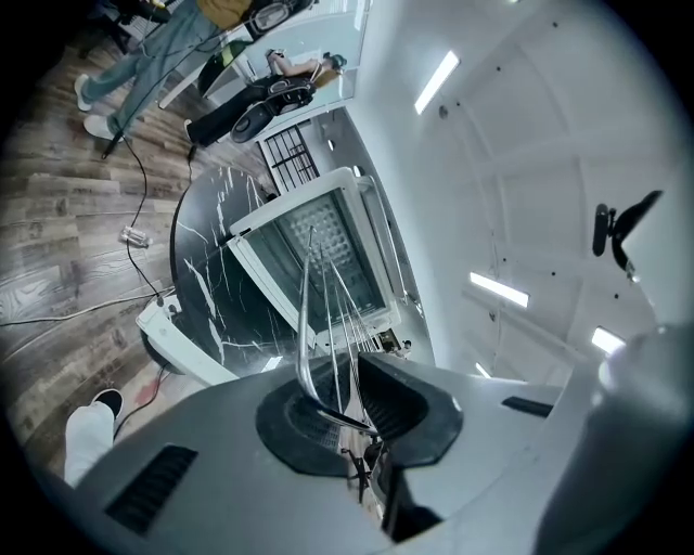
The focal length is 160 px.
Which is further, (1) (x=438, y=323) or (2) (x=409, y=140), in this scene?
(1) (x=438, y=323)

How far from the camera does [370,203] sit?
0.864ft

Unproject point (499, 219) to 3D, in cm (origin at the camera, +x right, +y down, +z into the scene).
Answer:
(266.5, -100.6, 224.0)

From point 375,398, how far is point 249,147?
380.0 cm

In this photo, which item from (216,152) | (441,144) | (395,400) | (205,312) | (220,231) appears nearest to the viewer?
(395,400)

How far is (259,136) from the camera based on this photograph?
8.417 ft

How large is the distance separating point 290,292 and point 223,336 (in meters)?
0.207

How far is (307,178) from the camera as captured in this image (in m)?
3.368

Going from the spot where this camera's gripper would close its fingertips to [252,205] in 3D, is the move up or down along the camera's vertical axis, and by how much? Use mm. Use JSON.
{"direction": "up", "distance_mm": 263}

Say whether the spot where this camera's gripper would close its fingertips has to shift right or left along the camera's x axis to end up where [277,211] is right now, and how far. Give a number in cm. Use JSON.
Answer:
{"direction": "left", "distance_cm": 13.8}

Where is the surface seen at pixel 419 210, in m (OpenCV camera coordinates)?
(1.498, -1.414, 3.274)

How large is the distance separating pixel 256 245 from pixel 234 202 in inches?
5.94

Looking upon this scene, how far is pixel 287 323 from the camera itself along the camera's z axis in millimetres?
380

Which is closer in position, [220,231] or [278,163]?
[220,231]

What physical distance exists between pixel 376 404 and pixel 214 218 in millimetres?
376

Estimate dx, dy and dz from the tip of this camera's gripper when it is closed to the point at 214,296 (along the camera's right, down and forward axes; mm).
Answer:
(-211, -22, 92)

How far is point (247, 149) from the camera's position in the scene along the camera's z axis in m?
2.203

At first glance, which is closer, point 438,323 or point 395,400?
point 395,400

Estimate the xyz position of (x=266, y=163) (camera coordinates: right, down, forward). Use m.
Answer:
(-1.798, -2.416, 2.875)

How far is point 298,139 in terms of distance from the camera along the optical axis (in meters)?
2.996

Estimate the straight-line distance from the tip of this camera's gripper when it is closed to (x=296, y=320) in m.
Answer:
0.306

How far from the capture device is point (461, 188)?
2.672m

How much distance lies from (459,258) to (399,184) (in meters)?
2.199

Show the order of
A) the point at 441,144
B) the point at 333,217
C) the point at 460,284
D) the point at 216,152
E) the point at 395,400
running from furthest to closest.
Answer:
the point at 460,284
the point at 441,144
the point at 216,152
the point at 333,217
the point at 395,400

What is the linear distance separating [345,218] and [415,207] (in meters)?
3.511

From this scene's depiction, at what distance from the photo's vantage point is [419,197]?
3.177 meters

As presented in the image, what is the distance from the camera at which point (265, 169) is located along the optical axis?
276.4 cm
